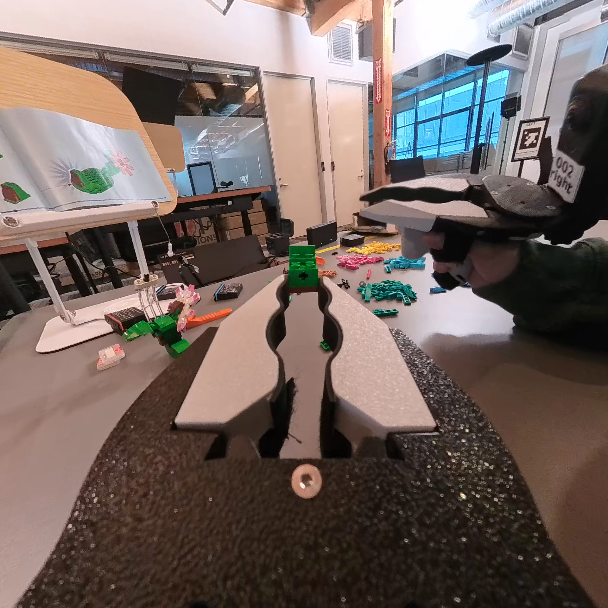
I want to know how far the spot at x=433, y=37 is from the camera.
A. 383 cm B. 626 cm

A

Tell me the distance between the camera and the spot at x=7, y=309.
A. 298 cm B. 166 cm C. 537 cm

B

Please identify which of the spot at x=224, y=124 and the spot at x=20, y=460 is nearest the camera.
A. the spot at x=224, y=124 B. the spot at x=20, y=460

B

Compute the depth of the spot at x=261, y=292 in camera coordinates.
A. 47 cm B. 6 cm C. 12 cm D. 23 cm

C

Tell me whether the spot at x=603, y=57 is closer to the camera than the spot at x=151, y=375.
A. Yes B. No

B

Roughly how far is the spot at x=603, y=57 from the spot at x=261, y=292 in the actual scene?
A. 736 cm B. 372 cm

A

